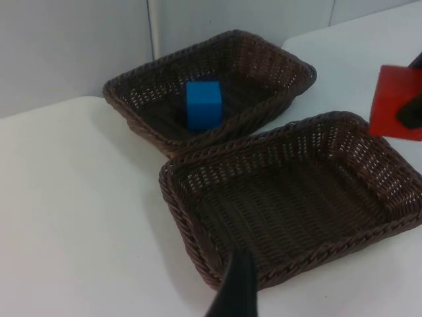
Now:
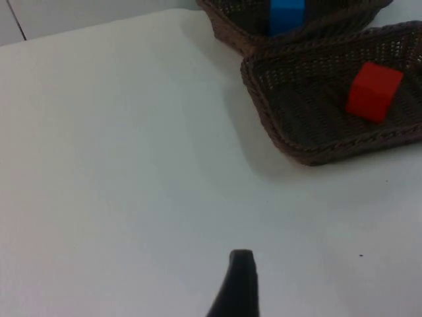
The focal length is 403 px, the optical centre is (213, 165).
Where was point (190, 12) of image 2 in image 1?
[101, 100]
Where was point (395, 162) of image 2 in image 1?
[332, 271]
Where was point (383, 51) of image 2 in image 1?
[305, 143]
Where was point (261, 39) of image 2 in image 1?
[179, 144]
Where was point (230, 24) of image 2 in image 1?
[144, 126]
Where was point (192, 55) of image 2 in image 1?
[105, 154]
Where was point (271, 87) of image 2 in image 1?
[195, 192]
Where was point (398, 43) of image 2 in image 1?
[319, 135]
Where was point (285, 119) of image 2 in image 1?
[213, 230]
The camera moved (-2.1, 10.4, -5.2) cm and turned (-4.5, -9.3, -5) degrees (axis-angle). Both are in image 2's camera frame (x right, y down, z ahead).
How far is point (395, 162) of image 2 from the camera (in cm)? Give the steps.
Match in image 1: (332, 271)
Lens distortion: small
Without the rotation = (332, 271) rotated by (4.5, 9.3, 5) degrees = (395, 256)
Disparity in y = 256 - 162 = 94 px
Pixels from centre = 256 - 165 = 91 px
Depth = (focal length * move down - pixels from centre * move ahead) / disparity = (403 * 10.4 - 91 * (-5.2)) / 94 = (4191.2 - (-473.2)) / 94 = 4664.4 / 94 = 49.6 cm
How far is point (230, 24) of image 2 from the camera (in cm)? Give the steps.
Match in image 1: (144, 126)
Lens distortion: small
Without the rotation = (144, 126) rotated by (4.5, 9.3, 5) degrees = (215, 91)
Disparity in y = 91 - 24 = 67 px
Pixels from centre = 91 - 165 = -74 px
Depth = (focal length * move down - pixels from centre * move ahead) / disparity = (403 * 10.4 - (-74) * (-5.2)) / 67 = (4191.2 - 384.8) / 67 = 3806.4 / 67 = 56.8 cm
